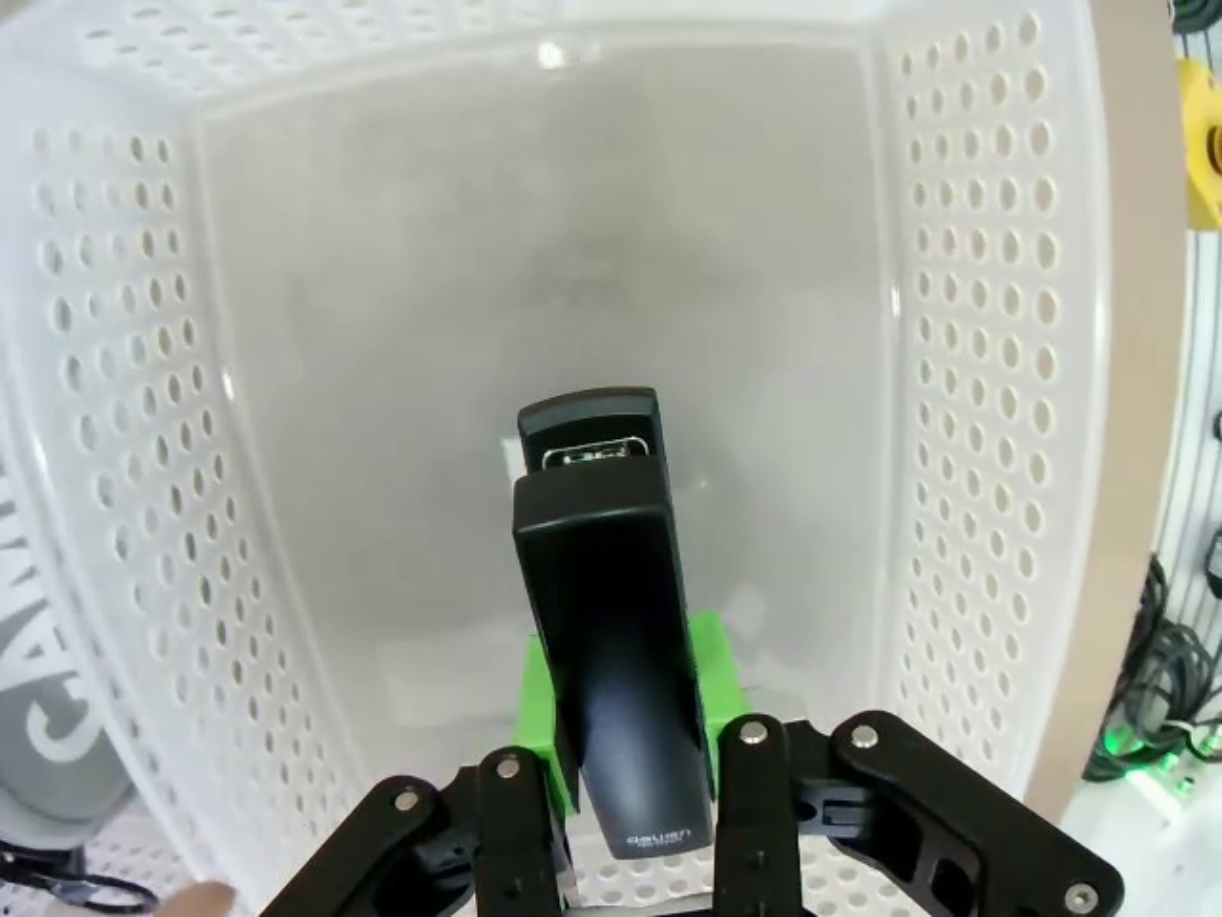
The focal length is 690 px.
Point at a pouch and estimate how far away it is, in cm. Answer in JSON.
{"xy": [41, 707], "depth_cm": 15.0}
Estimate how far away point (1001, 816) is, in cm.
7.5
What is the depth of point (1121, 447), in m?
0.21
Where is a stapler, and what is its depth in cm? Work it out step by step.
Position in the image: (606, 631)
Endpoints: (540, 635), (687, 614)
Size in the image = sqrt((687 - 540)^2 + (635 - 614)^2) = 148 px
Actual size: about 2.6 cm
Depth = focal length * actual size / size in the image = 690 * 2.6 / 148 = 12.1 cm
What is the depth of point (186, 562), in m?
0.14
